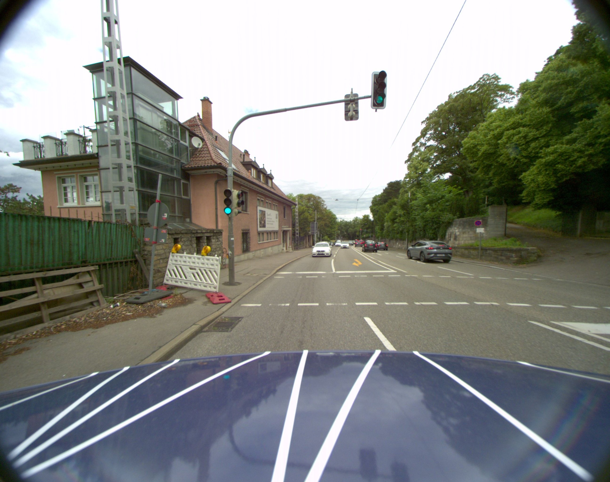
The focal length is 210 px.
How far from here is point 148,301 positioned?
4878 millimetres

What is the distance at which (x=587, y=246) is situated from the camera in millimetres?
12973

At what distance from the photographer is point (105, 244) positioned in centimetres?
488

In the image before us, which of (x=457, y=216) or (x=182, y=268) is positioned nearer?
(x=182, y=268)

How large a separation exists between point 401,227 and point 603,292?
27595 mm

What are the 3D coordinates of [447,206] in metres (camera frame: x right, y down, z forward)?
(14.46, -3.78, 21.87)

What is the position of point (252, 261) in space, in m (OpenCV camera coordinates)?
(-3.93, 1.33, 15.54)

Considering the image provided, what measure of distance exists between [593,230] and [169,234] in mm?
25300

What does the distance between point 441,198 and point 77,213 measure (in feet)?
96.3

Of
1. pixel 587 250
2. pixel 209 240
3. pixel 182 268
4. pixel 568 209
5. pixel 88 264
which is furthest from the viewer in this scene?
pixel 568 209

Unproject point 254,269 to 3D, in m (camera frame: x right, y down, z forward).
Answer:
(-2.84, 1.43, 11.74)

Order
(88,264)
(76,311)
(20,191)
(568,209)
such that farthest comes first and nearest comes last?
(20,191), (568,209), (88,264), (76,311)

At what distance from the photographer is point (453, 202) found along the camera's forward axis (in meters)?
20.8

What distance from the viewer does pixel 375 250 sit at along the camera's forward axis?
27748mm

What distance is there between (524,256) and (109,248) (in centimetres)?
1899

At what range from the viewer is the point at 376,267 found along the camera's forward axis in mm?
13036

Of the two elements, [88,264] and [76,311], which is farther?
[88,264]

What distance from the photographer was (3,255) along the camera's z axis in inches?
128

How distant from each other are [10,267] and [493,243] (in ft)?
69.9

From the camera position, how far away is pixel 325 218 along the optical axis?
54.3 meters

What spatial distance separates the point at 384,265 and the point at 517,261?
7.52 metres

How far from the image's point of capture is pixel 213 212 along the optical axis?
1226 centimetres

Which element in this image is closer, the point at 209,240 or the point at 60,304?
the point at 60,304
